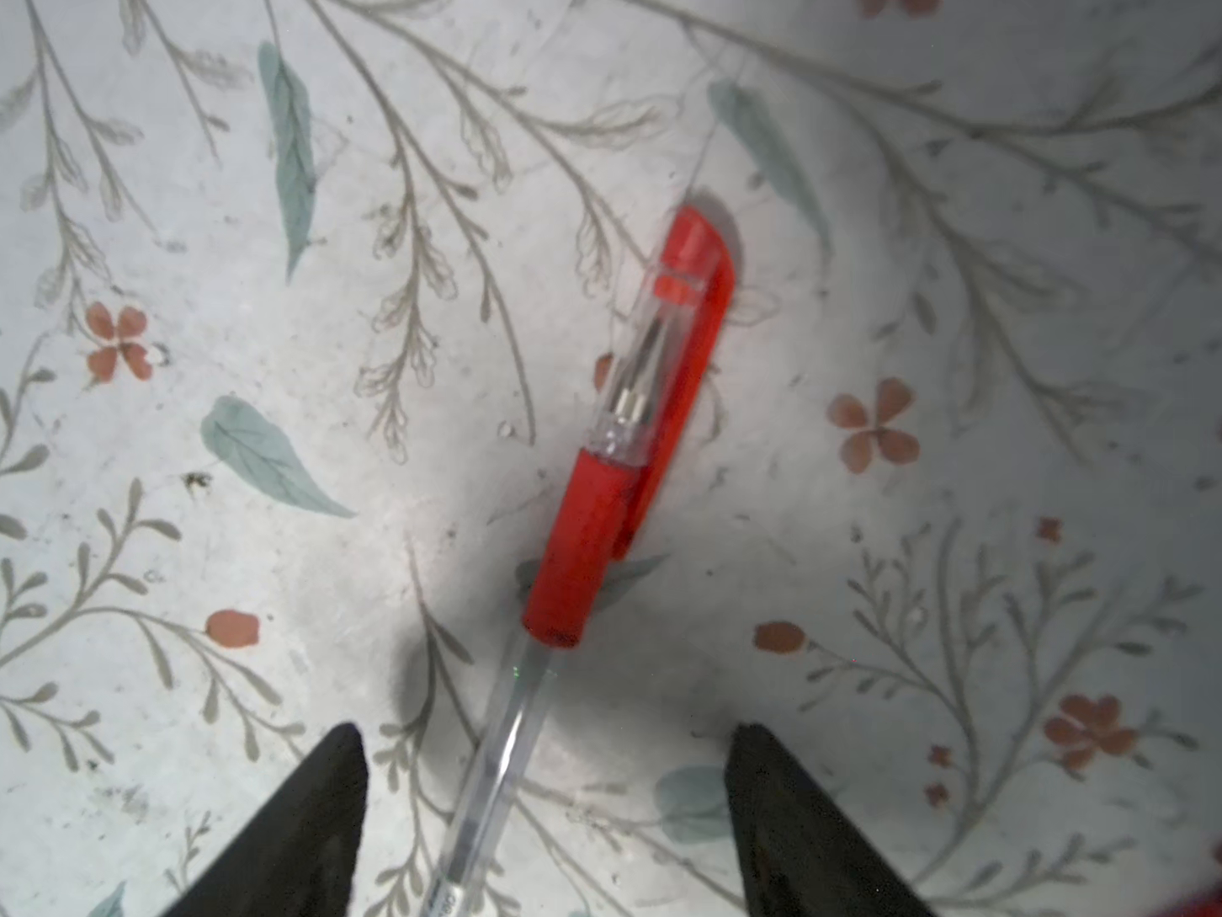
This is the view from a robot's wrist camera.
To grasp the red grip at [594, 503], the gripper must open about 1.0 cm.
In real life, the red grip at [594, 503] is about 3.0 cm long.
